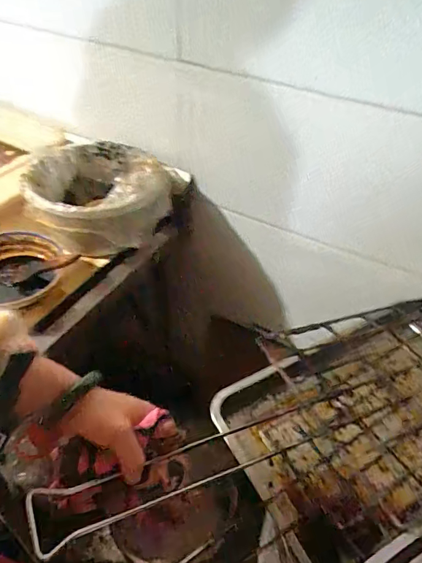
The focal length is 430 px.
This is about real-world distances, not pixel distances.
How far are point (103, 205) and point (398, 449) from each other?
2.230 feet

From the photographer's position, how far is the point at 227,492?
1.946 ft

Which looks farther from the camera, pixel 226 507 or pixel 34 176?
pixel 34 176

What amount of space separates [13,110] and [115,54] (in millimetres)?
289

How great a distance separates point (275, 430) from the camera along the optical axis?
0.686 meters

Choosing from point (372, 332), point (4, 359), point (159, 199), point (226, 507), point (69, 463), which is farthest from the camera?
point (159, 199)

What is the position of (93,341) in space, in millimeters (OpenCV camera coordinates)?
(-260, 133, 949)

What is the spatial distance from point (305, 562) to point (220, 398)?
0.246 metres

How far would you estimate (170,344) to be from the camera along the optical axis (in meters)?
1.009

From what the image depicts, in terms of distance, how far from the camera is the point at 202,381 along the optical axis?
109.2cm

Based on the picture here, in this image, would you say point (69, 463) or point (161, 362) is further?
point (161, 362)

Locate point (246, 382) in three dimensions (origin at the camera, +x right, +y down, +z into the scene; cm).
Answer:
(6.0, 16.9, 71.6)

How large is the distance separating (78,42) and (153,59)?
0.171m

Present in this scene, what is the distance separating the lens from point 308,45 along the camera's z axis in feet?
3.403

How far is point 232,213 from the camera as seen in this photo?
106.8cm

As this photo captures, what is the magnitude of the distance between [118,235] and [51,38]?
53.1 centimetres

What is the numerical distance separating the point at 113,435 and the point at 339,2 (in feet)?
3.294

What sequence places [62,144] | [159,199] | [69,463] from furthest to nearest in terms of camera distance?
[62,144] → [159,199] → [69,463]

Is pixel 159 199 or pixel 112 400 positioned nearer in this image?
pixel 112 400

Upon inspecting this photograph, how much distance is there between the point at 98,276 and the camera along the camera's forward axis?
911mm

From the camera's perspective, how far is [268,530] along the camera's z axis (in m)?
0.569

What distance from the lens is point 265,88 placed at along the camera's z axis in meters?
0.967

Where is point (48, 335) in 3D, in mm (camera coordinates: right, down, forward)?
(-295, 99, 778)
